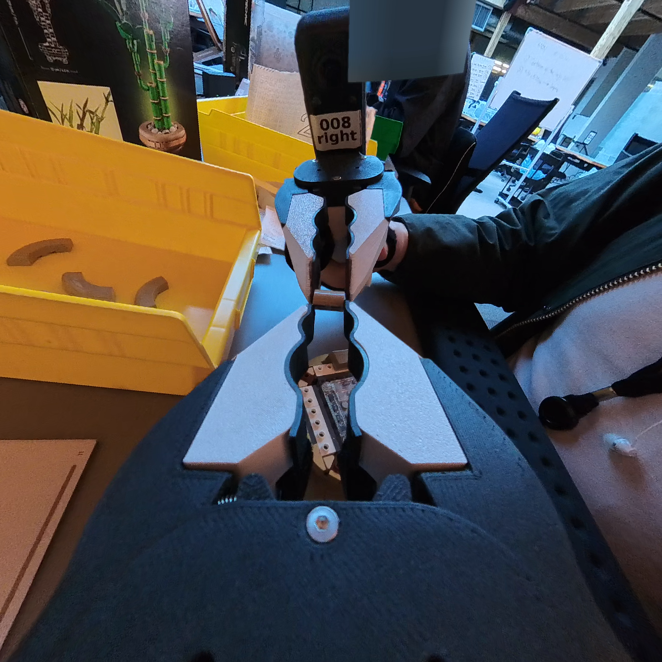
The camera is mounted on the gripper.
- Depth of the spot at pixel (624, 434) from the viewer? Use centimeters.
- 22.3 cm
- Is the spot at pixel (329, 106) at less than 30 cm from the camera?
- yes
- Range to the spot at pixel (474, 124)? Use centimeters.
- 312.4 cm
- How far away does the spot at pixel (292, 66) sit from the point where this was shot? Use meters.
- 1.201 m
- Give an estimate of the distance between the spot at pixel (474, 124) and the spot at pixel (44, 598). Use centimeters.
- 424.8 cm
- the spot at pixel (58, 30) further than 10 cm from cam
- yes
